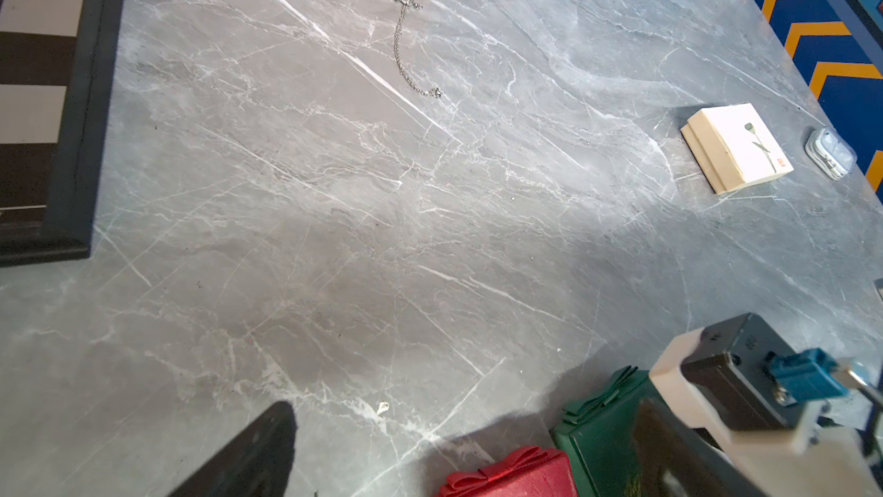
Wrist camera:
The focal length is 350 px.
what side of the green case at column 591, row 435 is the gripper on, horizontally speaking, in this image? Answer in JSON.
Answer:
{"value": "left"}
Is the beige box at column 741, row 158 positioned on the right or on the left of the green case at column 591, row 435, as seen in the image? Answer in JSON.
Answer:
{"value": "right"}
On screen, must the green case at column 591, row 435 move down or up to reach the beige box at column 741, row 158? Answer in JSON.
Answer:
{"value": "up"}
The green case at column 591, row 435 is staying where it is; to get the beige box at column 741, row 158 there, must it go farther from the camera or closer to it? Answer in JSON.
Answer:
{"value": "closer"}
